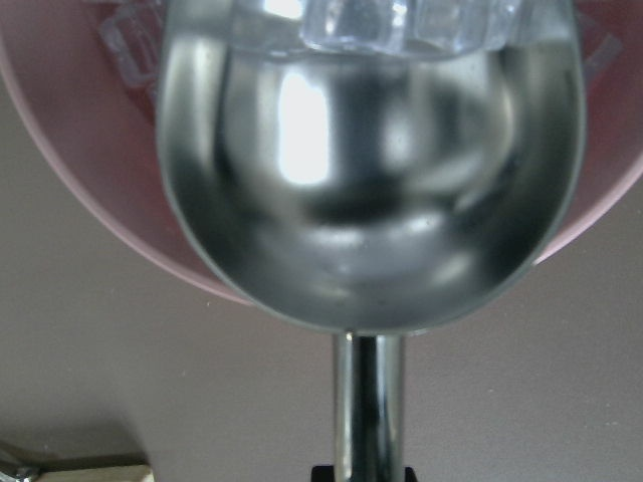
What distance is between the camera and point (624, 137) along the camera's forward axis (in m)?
0.13

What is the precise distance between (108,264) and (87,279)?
1.3 centimetres

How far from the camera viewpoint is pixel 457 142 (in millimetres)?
113

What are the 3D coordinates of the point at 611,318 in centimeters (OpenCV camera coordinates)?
(13.5, 3.7, 21.7)

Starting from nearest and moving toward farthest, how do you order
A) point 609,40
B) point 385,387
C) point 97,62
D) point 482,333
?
point 385,387, point 609,40, point 97,62, point 482,333

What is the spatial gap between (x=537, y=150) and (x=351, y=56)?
1.97 inches

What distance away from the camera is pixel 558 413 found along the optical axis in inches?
8.78

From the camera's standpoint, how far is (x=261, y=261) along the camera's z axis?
11.5cm

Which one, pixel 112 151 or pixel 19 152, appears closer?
pixel 112 151

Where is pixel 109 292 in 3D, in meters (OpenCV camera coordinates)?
(-0.108, 0.027, 0.234)

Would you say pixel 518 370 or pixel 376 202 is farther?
pixel 518 370

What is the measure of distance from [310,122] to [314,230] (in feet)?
0.09

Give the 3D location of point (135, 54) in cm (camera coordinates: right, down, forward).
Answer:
(-6.6, -6.6, 16.4)

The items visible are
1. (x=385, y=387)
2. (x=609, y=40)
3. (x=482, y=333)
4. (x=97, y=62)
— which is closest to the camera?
(x=385, y=387)

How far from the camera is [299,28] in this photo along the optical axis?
0.361 ft

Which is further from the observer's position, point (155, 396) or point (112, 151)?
point (155, 396)

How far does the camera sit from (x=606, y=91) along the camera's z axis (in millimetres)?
137

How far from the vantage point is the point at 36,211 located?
233 millimetres

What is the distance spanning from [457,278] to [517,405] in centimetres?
14.2

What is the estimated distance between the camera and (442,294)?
0.377ft

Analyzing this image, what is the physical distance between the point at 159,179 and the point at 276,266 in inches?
2.63

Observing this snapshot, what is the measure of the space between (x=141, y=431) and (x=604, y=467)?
23.2 cm

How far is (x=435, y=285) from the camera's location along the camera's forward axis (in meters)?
0.12
